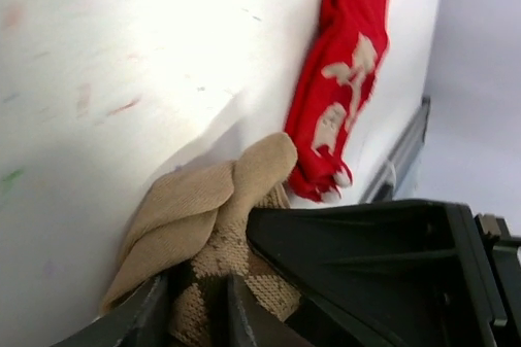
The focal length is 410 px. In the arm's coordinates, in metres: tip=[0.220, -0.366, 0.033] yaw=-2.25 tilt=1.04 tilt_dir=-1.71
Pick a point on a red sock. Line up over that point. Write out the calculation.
Red sock: pixel (337, 76)
Going straight down, the gripper lands at: (198, 281)
Offset right in the image ≈ 0.141 m
Offset up in the image ≈ 0.065 m
Image right, in the arm's axes = (cos(yaw), sin(yaw)) = (cos(-2.25), sin(-2.25)) = (-0.628, -0.778)
Image up, in the arm's axes = (-sin(yaw), cos(yaw)) = (0.778, -0.628)
Move = offset right * image right + offset up * image up = 0.141 * (-0.628, -0.778) + 0.065 * (0.778, -0.628) = (-0.038, -0.151) m
Goal = tip + move = (0.220, -0.366) + (-0.038, -0.151) = (0.182, -0.517) m
Length of the move = sqrt((-0.038)^2 + (-0.151)^2) = 0.156 m
Lined up already (within 0.02 m)? 0.156 >= 0.02, so no
